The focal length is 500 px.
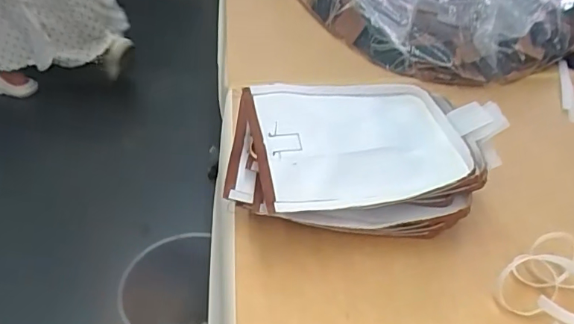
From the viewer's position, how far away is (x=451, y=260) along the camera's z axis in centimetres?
40.4

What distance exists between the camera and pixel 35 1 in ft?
5.353

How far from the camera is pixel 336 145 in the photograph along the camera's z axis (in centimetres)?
40.8

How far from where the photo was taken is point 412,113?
456mm

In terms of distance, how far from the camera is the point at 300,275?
1.300ft

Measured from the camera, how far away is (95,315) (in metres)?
2.267

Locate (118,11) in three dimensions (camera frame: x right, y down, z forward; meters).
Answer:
(-0.594, -0.528, 1.766)

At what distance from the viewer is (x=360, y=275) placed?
0.396 m

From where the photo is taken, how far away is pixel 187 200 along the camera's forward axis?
2.040 metres

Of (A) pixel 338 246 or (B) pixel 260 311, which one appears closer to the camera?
(B) pixel 260 311

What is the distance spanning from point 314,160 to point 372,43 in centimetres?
29.2

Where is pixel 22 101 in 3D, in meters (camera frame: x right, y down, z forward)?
(-1.011, -0.233, 1.922)

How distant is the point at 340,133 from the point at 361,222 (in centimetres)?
7.6

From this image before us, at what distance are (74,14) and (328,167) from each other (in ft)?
5.164

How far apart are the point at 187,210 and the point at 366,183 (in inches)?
68.95

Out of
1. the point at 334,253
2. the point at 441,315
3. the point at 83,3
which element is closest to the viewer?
the point at 441,315

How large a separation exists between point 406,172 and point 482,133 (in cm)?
8.0

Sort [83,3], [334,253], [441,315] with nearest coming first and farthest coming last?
[441,315] → [334,253] → [83,3]

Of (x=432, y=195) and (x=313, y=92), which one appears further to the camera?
(x=313, y=92)

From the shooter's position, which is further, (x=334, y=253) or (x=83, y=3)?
(x=83, y=3)

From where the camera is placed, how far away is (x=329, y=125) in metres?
0.421

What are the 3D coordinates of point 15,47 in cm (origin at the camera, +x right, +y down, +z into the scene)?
(-91.6, -38.6, 169.4)

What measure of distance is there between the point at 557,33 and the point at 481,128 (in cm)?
30.7
